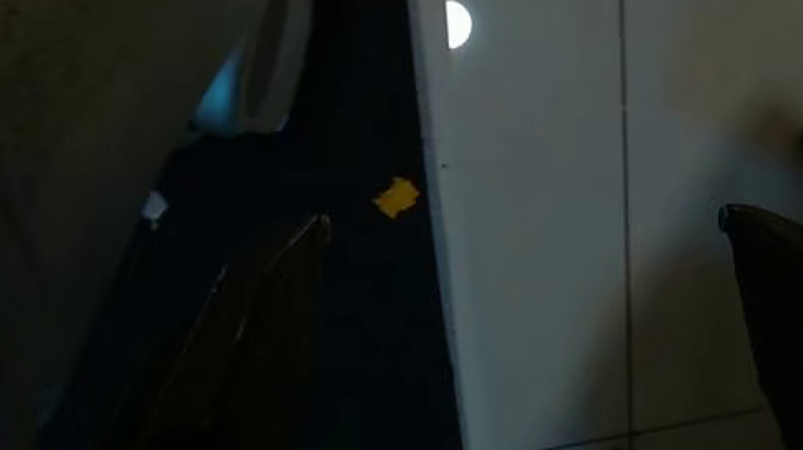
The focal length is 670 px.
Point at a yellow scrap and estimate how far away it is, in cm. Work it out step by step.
Pixel: (394, 196)
Endpoints: (383, 213), (412, 183)
Apparent span = sqrt((412 - 383)^2 + (213 - 183)^2) = 42 px
True span ≈ 3.9 cm
Depth = focal length * true span / apparent span = 670 * 3.9 / 42 = 62.2 cm
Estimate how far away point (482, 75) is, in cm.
63.4
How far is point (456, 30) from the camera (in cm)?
62.0
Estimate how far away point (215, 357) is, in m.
0.074
